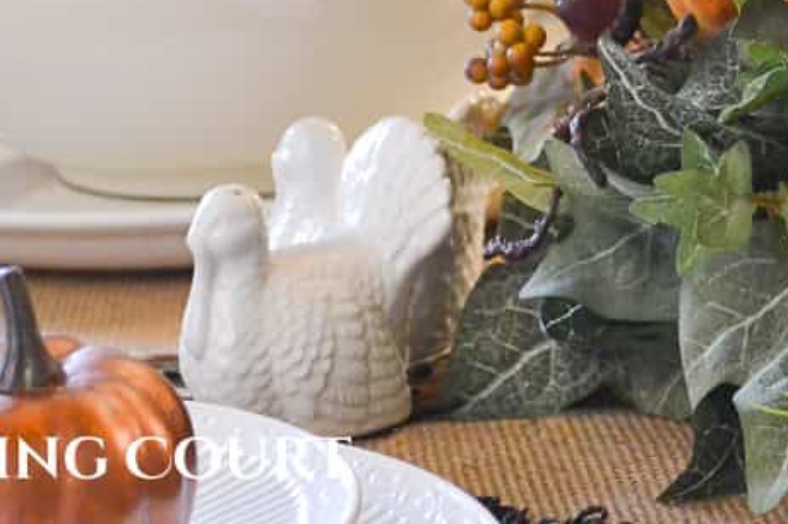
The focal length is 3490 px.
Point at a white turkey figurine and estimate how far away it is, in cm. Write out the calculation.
Location: (321, 278)
Edges: (254, 410), (403, 119)
Apparent size = √((403 - 254)² + (410 - 119)²) = 327 px
Real size ≈ 11.1 cm
Distance from the camera = focal length × real size / apparent size = 3490 × 11.1 / 327 = 118.5 cm
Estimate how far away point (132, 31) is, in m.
1.38
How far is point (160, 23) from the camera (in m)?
1.38
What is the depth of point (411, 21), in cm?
140.2
